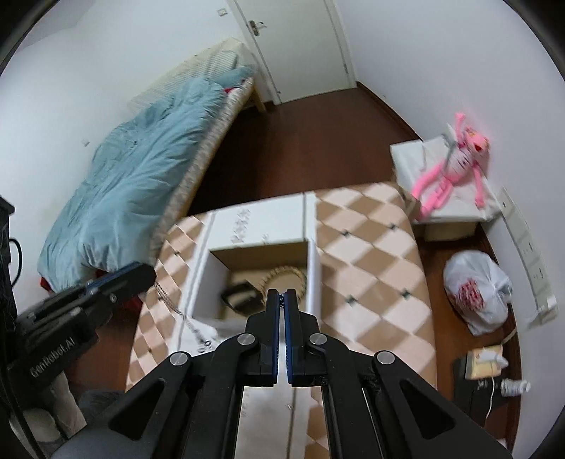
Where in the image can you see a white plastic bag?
(476, 291)

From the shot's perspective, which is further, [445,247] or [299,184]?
[299,184]

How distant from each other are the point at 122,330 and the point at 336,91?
9.223 feet

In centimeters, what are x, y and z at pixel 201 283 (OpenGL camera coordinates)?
(-12.4, -6.7, -32.1)

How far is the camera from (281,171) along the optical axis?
1.29 m

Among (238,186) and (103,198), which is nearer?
(103,198)

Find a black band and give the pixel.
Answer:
(240,294)

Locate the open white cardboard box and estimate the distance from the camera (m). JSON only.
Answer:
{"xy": [314, 268], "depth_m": 0.274}

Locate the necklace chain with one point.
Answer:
[183,312]

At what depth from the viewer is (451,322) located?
1.743 ft

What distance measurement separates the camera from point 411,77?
2.423ft

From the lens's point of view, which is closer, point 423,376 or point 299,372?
point 299,372

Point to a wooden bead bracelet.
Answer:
[286, 273]

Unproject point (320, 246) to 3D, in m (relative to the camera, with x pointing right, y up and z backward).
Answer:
(0.068, -0.011, -0.369)

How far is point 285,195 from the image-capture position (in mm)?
1157

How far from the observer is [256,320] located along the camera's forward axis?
0.314 feet

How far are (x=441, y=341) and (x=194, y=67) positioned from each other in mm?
2694

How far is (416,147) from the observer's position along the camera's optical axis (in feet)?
2.42

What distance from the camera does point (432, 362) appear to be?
20.3cm

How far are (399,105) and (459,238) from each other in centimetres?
100.9

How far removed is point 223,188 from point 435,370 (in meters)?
1.43

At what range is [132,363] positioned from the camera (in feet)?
1.12

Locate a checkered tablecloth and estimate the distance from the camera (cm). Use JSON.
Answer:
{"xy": [367, 254], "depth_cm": 33.1}
